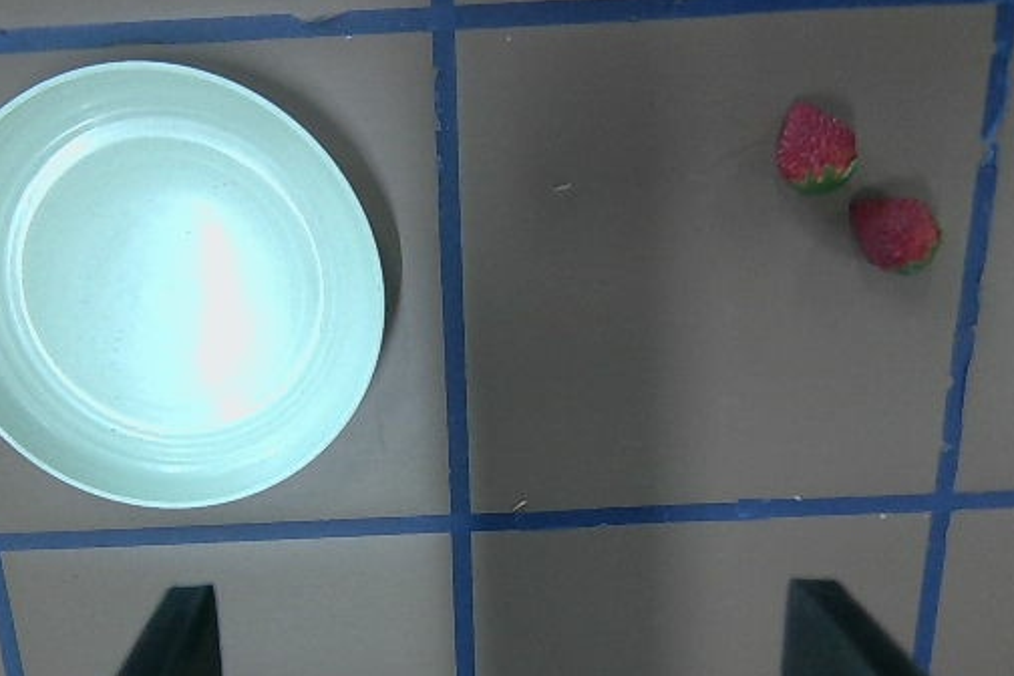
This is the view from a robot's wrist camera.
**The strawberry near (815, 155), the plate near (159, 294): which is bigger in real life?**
plate

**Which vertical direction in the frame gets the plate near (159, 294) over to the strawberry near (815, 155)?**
up

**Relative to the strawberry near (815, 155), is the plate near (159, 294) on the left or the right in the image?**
left

